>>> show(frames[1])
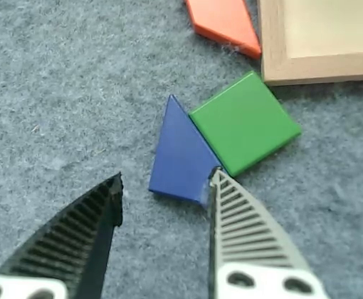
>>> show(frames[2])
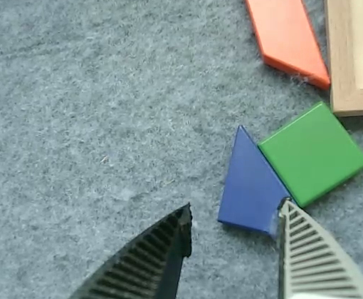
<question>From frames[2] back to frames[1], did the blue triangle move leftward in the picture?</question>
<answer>yes</answer>
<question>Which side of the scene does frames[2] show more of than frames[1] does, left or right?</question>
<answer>left</answer>
